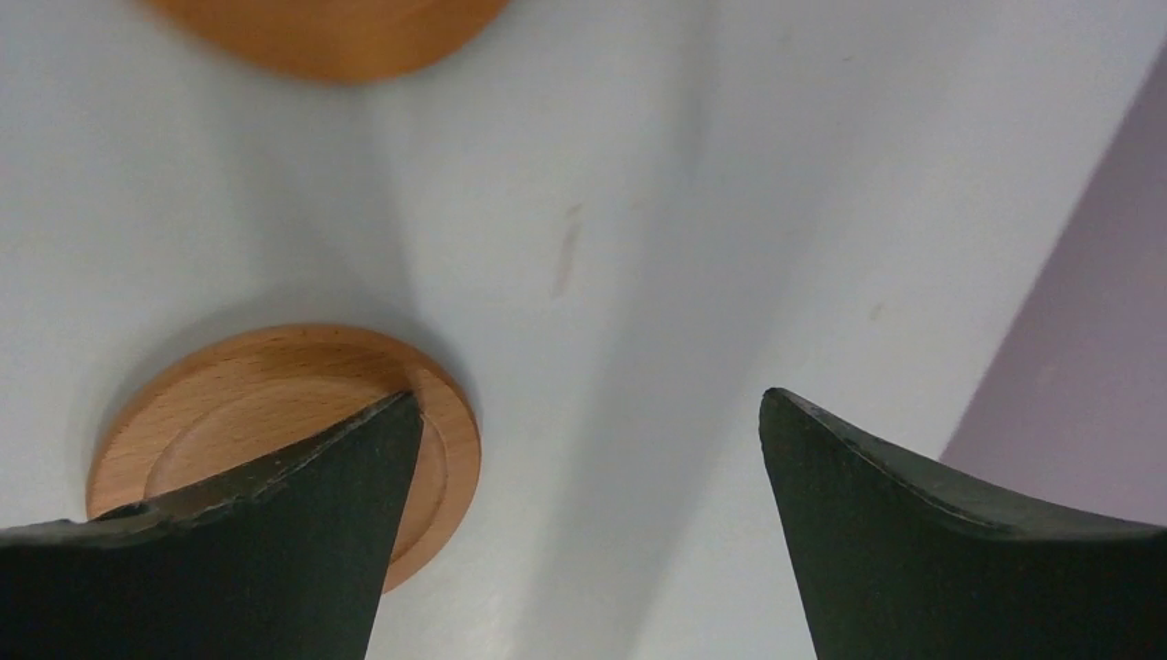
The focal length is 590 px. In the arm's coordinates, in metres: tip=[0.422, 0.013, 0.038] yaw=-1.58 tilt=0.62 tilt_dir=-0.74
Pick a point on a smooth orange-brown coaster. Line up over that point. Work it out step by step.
Smooth orange-brown coaster: pixel (269, 385)
Going straight down, the gripper lands at: (547, 356)
Error right in the image ~ -0.070 m
Error up in the image ~ 0.011 m (as if seen from straight overhead; perspective puts the point's pixel below the landing spot)
Image right, in the arm's axes = (cos(yaw), sin(yaw)) = (cos(-1.58), sin(-1.58)) = (-0.009, -1.000)
Image up, in the arm's axes = (-sin(yaw), cos(yaw)) = (1.000, -0.009)
Move = error right * image right + error up * image up = -0.070 * (-0.009, -1.000) + 0.011 * (1.000, -0.009) = (0.012, 0.070) m
New position = tip + move = (0.422, 0.013) + (0.012, 0.070) = (0.434, 0.083) m
Distance to move = sqrt(0.012**2 + 0.070**2) = 0.071 m
Lined up already (within 0.02 m)? 0.071 >= 0.02, so no
